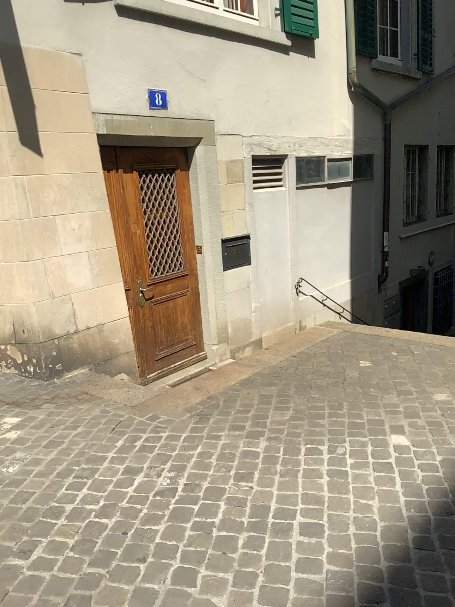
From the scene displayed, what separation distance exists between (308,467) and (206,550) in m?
0.70

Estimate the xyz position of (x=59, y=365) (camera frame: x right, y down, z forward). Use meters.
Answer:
(-1.30, 0.49, 3.89)

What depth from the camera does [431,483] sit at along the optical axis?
2254 mm

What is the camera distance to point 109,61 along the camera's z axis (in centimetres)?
415

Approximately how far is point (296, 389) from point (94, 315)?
176cm

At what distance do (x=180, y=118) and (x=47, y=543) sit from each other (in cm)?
383

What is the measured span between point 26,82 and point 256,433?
110 inches

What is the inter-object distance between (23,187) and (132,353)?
63.0 inches

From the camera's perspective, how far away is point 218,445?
2658 millimetres

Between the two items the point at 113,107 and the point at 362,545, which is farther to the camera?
the point at 113,107

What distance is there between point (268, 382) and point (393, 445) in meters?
1.17

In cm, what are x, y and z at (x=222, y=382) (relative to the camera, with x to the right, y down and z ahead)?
(-4, 61, 383)

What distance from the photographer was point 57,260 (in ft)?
12.6

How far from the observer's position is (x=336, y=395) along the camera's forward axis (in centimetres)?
324

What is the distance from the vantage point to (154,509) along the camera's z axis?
85.2 inches

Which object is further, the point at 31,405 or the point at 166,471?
the point at 31,405

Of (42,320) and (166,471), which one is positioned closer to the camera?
(166,471)

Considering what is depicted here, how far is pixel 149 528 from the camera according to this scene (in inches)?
80.7

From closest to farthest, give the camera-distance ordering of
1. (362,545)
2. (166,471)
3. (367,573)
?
(367,573), (362,545), (166,471)

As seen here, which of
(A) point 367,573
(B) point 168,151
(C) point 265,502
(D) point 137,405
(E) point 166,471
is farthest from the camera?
(B) point 168,151

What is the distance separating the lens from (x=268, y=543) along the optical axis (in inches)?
76.3

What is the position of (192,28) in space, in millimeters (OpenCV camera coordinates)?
(-345, -2581, 4781)

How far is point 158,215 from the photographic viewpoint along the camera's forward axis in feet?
16.2
